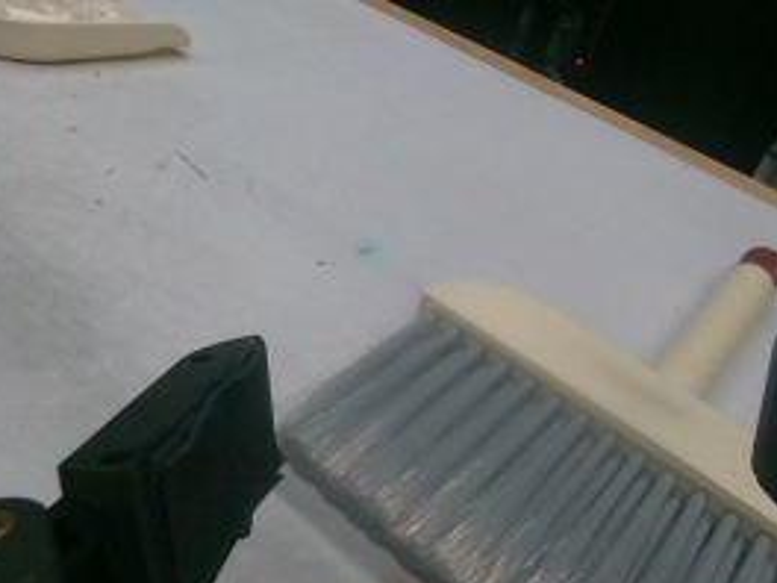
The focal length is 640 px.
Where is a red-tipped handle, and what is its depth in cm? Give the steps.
Pixel: (725, 316)
Endpoints: (705, 302), (746, 336)
Apparent size = √((746 - 705)² + (336 - 302)²) = 53 px
Physical size ≈ 2.1 cm
Depth = focal length × physical size / apparent size = 640 × 2.1 / 53 = 25.4 cm
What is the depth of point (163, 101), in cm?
30.8
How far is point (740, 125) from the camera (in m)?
1.599
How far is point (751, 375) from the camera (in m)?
0.260
